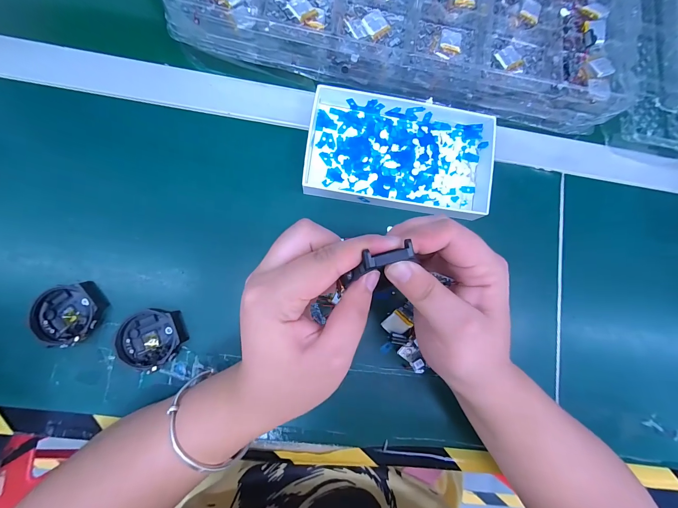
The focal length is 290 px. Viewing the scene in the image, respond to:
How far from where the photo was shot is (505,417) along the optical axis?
18.7cm

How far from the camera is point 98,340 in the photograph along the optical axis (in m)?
0.25

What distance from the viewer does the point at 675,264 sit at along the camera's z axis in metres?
0.34

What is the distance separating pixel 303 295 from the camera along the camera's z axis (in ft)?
0.47

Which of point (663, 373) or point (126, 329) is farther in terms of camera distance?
point (663, 373)

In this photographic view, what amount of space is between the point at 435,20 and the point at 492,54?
2.56 inches

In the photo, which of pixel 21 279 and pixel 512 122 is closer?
pixel 21 279

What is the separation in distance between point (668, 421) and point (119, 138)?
0.61m

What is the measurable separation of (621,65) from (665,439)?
0.37 meters

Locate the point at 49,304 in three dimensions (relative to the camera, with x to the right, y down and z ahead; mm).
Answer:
(-245, 43, 245)

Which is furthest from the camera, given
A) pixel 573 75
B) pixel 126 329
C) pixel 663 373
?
pixel 663 373

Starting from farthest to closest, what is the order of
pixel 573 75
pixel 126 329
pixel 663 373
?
pixel 663 373 → pixel 573 75 → pixel 126 329

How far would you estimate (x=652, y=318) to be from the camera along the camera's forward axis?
0.33 metres

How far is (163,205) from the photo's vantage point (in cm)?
27.4

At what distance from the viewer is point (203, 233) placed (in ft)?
0.90

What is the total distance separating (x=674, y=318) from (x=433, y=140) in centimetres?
34.1

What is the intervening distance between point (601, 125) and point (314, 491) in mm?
489

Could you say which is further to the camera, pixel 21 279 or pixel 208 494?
pixel 208 494

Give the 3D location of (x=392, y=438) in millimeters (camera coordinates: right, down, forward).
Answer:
(48, 166, 261)

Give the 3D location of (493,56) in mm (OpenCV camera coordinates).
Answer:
(152, -194, 285)

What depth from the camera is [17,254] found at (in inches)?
9.97

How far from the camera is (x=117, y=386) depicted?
246 mm

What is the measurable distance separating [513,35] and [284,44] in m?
0.23
